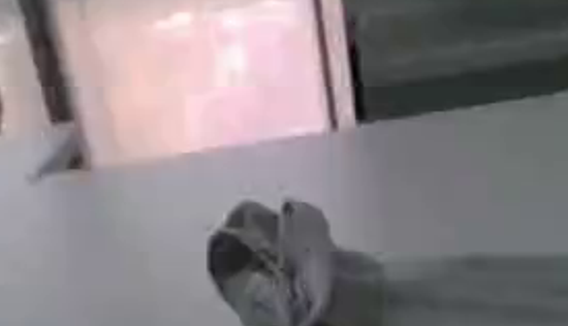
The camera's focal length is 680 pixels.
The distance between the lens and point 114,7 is six feet.
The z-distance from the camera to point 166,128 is six feet.
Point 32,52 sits six feet from the camera.
